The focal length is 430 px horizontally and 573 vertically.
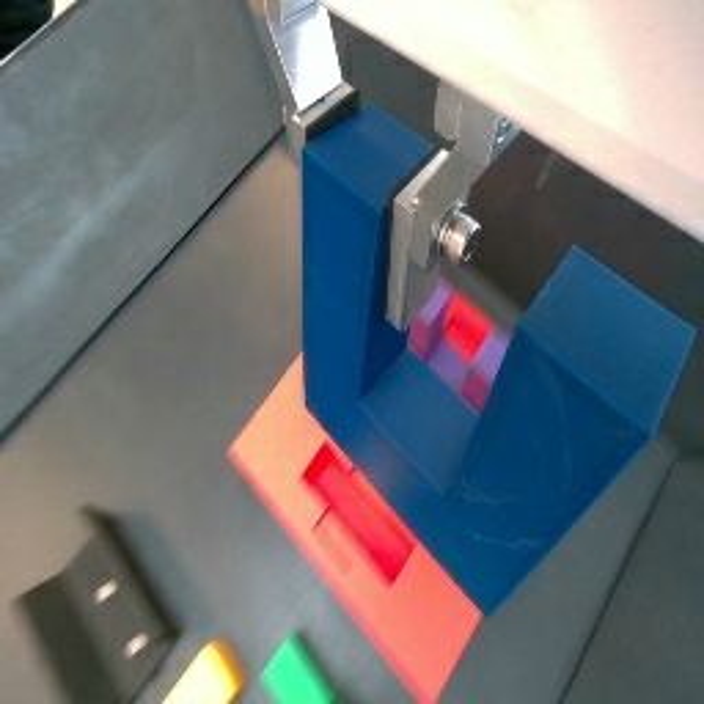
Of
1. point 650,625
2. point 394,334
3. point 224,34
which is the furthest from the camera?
point 224,34

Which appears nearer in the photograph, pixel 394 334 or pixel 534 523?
pixel 534 523

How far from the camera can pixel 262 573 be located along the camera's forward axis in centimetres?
40.8

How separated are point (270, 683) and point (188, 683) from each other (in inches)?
2.79

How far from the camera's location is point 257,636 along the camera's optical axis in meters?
0.391

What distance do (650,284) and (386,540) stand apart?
11.16 inches

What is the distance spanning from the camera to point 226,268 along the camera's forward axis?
1.709 ft

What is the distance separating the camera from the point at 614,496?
0.406m

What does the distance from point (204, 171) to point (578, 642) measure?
550 millimetres

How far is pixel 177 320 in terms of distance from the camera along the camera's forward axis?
0.503m

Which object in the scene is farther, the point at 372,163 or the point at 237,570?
the point at 237,570

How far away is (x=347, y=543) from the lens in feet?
1.199

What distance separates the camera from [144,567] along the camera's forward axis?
0.417m

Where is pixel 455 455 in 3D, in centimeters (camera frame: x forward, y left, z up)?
(14.7, -3.8, -2.7)

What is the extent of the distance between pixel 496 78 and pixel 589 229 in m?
0.372

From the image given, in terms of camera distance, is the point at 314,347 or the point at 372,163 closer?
the point at 372,163

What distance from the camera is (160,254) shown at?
0.524m

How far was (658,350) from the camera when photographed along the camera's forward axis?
0.090 m

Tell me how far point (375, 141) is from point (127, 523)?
424mm

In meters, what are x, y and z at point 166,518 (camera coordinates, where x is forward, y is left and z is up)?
(0.431, 0.180, -0.127)

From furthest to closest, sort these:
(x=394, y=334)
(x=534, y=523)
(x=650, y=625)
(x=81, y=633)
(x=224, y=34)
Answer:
(x=224, y=34)
(x=81, y=633)
(x=650, y=625)
(x=394, y=334)
(x=534, y=523)

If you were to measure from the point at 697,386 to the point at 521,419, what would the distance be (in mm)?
370

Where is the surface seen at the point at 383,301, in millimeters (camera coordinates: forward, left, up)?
(133, -12, 12)
